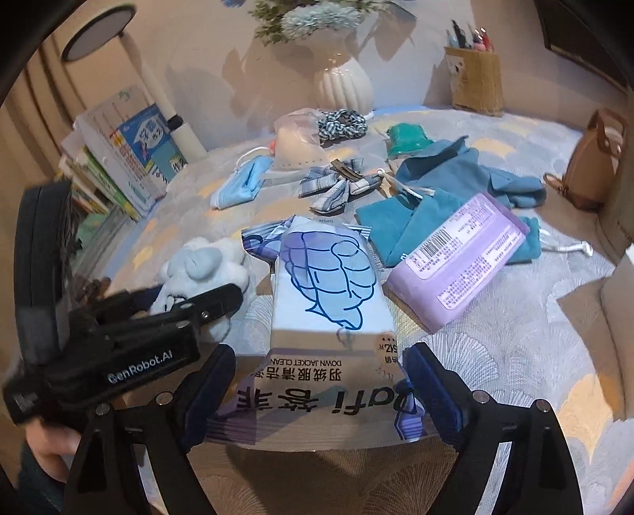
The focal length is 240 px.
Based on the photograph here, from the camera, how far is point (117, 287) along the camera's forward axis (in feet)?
0.852

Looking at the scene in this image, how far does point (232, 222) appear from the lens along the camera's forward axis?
0.785ft

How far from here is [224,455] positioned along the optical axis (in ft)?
0.344

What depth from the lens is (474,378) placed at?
0.093m

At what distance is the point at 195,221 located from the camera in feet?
0.905

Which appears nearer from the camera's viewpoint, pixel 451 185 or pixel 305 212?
pixel 451 185

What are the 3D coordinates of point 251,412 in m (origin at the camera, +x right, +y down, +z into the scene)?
(-0.026, 0.051, 0.083)

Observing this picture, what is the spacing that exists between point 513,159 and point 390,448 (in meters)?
0.276

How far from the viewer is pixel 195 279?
0.475 ft

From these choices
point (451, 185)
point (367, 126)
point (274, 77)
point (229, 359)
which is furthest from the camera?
point (274, 77)

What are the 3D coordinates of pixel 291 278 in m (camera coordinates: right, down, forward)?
(-0.013, -0.001, 0.110)

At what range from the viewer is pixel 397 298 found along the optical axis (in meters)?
0.132

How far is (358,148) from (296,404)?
26.6 centimetres

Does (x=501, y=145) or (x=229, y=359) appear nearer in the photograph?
(x=229, y=359)

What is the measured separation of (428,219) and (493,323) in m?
0.075

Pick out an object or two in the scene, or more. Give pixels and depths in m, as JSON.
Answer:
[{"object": "wet-wipe pack", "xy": [329, 317], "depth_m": 0.100}]

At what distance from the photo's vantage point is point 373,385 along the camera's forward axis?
0.288ft

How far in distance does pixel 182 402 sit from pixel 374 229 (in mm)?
149
